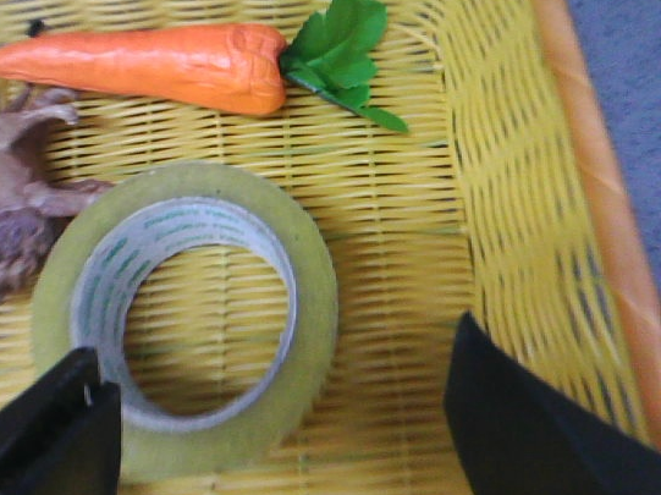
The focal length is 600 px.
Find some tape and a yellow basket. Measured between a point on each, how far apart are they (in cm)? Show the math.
Tape: at (174, 208), depth ≈ 23.6 cm
Yellow basket: at (491, 212), depth ≈ 25.4 cm
Offset across the image ≈ 13.1 cm
Depth offset = 25.4 - 23.6 = 1.8 cm
Distance = √(offset across the image² + depth offset²) = √(13.1² + 1.8²) = 13.2 cm
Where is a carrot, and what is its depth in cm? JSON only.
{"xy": [211, 65], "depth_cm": 26.3}
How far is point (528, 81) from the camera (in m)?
0.24
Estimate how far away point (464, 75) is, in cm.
27.8
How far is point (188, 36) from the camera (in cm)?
26.5
